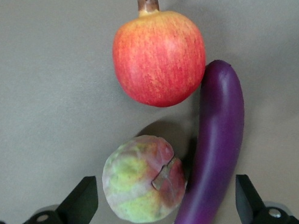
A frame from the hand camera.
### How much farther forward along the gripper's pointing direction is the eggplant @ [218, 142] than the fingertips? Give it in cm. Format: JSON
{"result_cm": 3.6}

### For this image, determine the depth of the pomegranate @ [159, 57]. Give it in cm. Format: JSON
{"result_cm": 15.2}

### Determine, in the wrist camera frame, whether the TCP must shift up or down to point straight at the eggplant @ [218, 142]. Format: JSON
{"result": "up"}

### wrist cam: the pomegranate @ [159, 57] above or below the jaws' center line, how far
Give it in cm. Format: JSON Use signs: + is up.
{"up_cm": 8.4}

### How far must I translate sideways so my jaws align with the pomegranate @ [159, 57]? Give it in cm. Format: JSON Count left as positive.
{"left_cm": 0.4}

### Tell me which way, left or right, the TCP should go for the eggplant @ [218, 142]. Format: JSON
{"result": "right"}

